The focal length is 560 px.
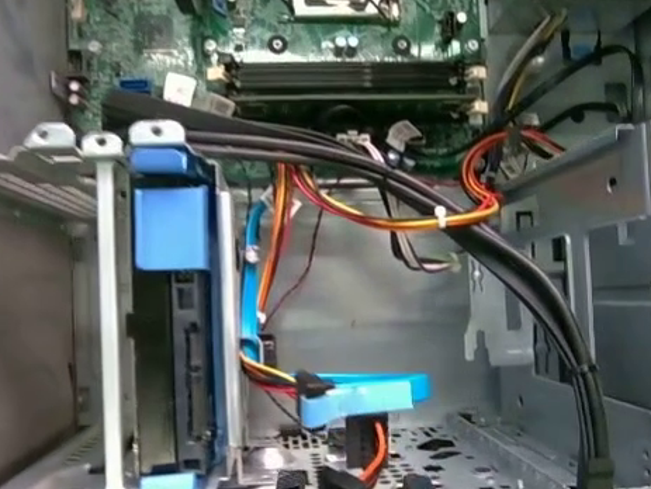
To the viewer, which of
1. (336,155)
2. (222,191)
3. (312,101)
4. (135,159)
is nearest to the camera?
(135,159)

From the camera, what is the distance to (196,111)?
255 mm

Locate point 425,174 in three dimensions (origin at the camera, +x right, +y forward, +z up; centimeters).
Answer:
(6.0, 33.7, 4.2)

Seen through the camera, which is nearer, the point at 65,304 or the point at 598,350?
the point at 598,350

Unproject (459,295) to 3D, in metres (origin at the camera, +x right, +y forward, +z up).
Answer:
(0.083, 0.347, -0.032)

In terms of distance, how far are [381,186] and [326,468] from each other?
0.150m

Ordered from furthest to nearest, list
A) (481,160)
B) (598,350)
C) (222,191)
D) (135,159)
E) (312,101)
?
(481,160) > (312,101) > (598,350) > (222,191) > (135,159)

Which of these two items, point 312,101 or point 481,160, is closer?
point 312,101

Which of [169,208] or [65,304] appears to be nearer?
[169,208]

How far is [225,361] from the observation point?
0.617 ft

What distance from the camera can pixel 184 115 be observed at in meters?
0.254

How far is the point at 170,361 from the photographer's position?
18.1 cm

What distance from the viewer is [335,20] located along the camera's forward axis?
0.337 meters

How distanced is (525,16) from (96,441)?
333mm

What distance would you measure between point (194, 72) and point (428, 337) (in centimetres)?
21.1

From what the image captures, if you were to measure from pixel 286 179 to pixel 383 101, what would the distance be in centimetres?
7.4

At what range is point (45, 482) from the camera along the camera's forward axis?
0.622 feet

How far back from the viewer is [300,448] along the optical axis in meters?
0.293

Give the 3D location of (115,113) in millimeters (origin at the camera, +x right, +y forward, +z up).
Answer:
(-101, 269, 63)

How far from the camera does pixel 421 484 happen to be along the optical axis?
0.142 meters

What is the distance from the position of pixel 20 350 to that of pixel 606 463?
9.40 inches

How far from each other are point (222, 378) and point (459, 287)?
20.0 centimetres

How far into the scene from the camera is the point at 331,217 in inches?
13.58
